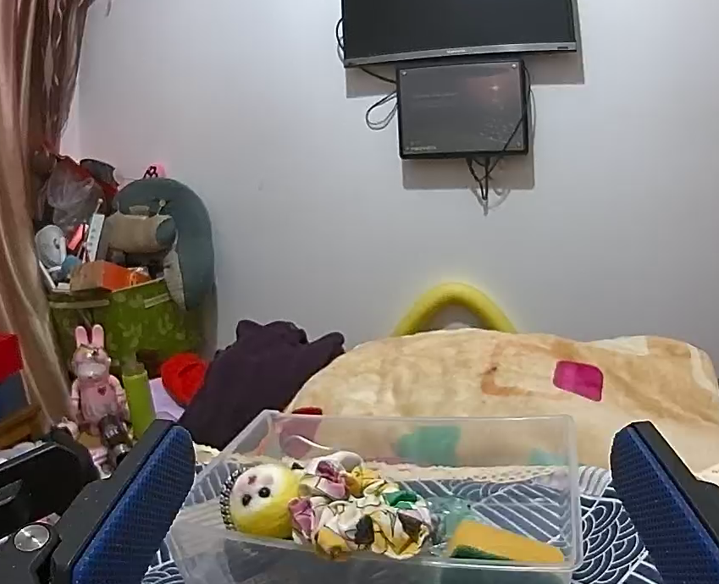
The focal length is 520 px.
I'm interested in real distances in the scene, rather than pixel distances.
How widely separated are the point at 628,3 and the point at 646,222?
68.4 cm

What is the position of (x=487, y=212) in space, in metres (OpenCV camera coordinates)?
(0.390, -0.246, 1.564)

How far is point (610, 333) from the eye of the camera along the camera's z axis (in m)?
1.510

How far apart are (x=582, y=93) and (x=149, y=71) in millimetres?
1614

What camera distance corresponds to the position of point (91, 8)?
6.267 feet

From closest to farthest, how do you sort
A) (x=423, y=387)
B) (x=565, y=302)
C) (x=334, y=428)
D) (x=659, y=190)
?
1. (x=334, y=428)
2. (x=423, y=387)
3. (x=659, y=190)
4. (x=565, y=302)

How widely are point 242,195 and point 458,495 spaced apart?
1609 mm

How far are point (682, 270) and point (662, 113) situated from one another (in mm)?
484

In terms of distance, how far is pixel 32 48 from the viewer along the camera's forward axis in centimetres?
167.1

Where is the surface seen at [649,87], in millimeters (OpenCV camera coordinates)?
(852, -612, 1299)

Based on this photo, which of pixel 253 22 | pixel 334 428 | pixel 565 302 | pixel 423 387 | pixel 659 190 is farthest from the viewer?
pixel 253 22

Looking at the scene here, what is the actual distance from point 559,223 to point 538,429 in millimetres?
1257

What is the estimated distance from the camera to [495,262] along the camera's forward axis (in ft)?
5.221

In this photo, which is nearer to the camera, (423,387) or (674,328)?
(423,387)

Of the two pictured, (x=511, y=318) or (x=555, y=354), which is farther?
(x=511, y=318)

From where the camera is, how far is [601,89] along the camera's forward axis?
1354mm

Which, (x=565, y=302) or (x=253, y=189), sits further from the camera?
(x=253, y=189)

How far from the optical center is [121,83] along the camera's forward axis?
1.920 metres

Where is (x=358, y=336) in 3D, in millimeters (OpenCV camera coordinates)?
(-4, 153, 1806)

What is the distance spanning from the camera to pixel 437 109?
4.825 ft

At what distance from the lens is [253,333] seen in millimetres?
1062

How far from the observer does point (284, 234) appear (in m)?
1.813

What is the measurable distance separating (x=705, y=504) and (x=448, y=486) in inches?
14.03
